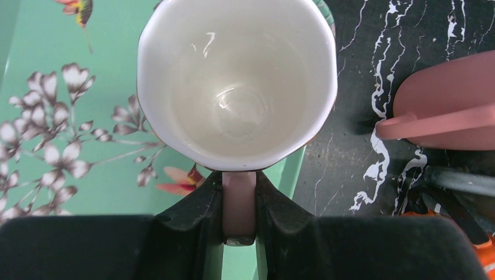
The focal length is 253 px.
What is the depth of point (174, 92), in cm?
10.3
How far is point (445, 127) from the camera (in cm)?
18.2
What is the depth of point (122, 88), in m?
0.242
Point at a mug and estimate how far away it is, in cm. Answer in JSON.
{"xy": [239, 81], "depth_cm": 12.6}
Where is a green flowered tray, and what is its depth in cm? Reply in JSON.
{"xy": [58, 58], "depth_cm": 24.0}
